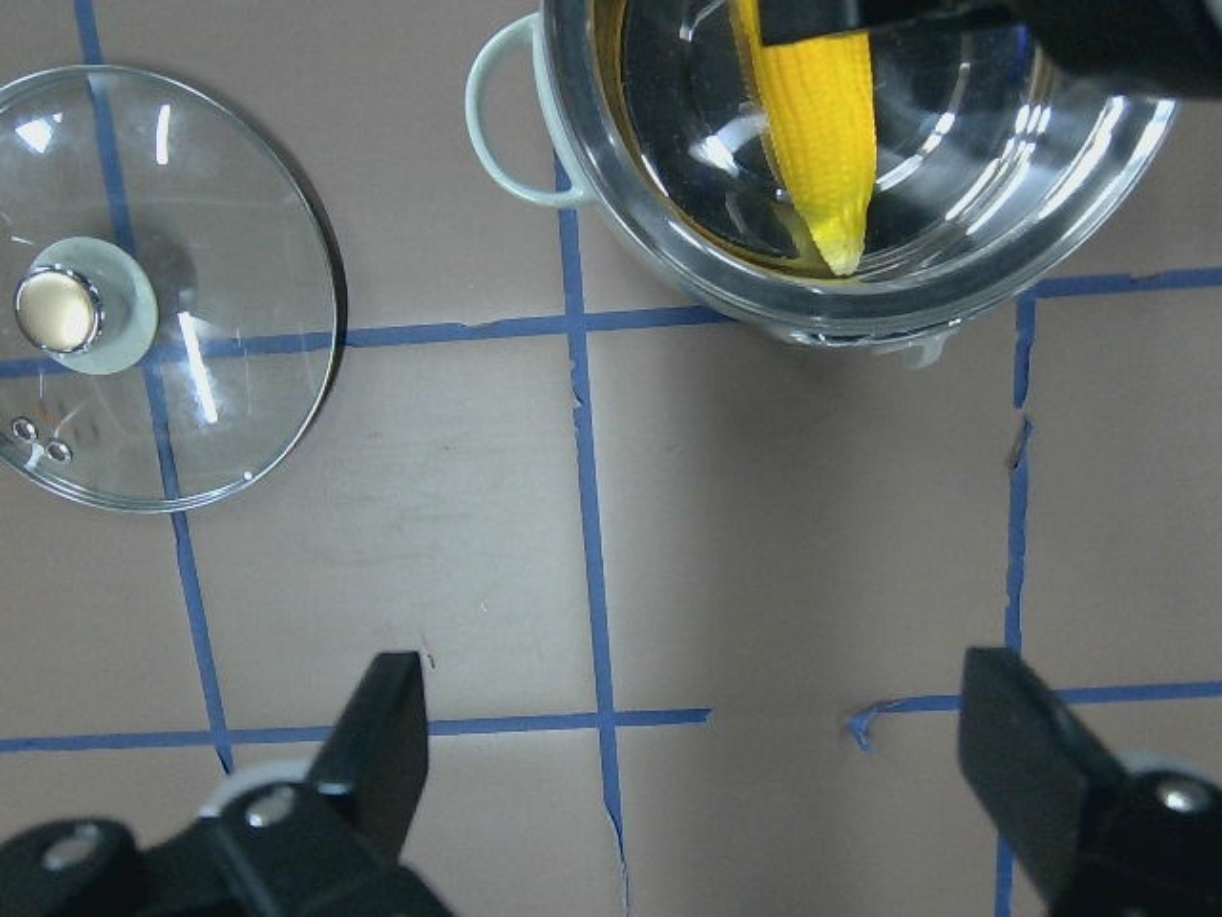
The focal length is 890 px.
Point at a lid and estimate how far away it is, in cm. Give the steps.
Pixel: (172, 281)
Edge pixels: (170, 81), (170, 509)
Span in the image = 509 − 81 = 428 px
True span ≈ 23.3 cm
Distance from the camera = focal length × true span / span in the image = 890 × 23.3 / 428 = 48.5 cm
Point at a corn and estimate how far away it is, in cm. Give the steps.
Pixel: (812, 85)
Edge pixels: (770, 140), (874, 125)
Span in the image = √((874 − 770)² + (140 − 125)²) = 105 px
True span ≈ 4.4 cm
Distance from the camera = focal length × true span / span in the image = 890 × 4.4 / 105 = 37.3 cm
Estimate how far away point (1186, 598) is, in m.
0.513
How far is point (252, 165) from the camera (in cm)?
47.2
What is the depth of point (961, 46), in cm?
41.3
